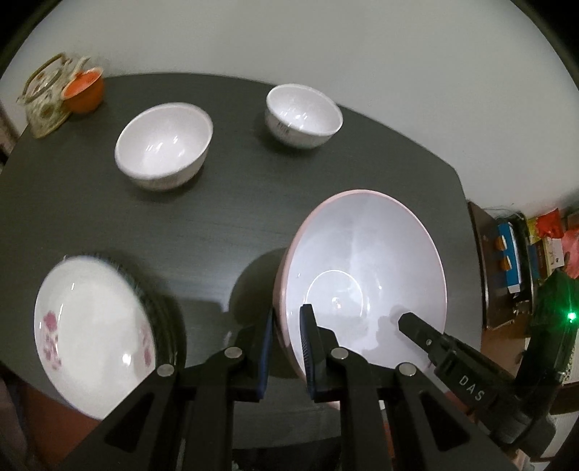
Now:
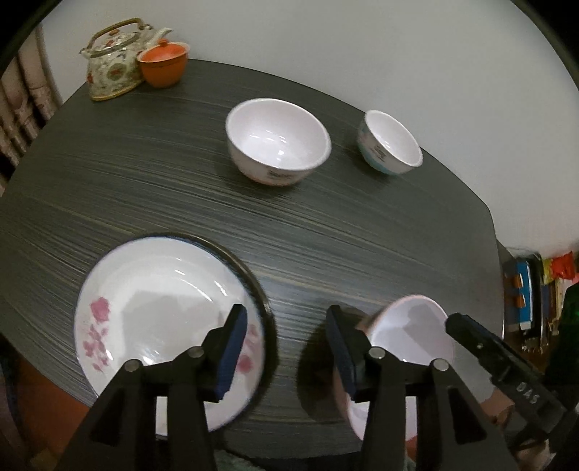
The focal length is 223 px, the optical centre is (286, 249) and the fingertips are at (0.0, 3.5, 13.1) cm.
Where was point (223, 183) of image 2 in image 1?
[133, 195]
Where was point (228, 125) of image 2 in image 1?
[117, 148]
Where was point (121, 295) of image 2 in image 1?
[63, 307]
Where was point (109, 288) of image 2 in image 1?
[54, 303]
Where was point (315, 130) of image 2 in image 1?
[197, 124]
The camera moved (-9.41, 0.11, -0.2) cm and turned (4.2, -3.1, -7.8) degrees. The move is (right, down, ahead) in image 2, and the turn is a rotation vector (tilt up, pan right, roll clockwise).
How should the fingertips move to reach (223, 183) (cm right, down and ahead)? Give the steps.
In image 1: (133, 195)
Lens distortion: too large to triangulate
Depth ≈ 23.4 cm
Right of the camera ≈ -7.0 cm
Down from the camera ≈ -7.3 cm
From the fingertips = (right, down, depth) - fingertips = (-7.0, -7.3, 23.4) - (0.0, 3.5, 13.1) = (-7.0, -10.8, 10.3) cm
Would the fingertips close on that exact spot? no
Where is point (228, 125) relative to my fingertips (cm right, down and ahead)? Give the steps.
In image 1: (117, 148)
Lens distortion: too large to triangulate
Depth ≈ 18.5 cm
Right of the camera ≈ -5.6 cm
Down from the camera ≈ -11.8 cm
From the fingertips = (right, down, depth) - fingertips = (-5.6, -11.8, 18.5) - (0.0, 3.5, 13.1) = (-5.6, -15.3, 5.4) cm
Would the fingertips close on that exact spot? no
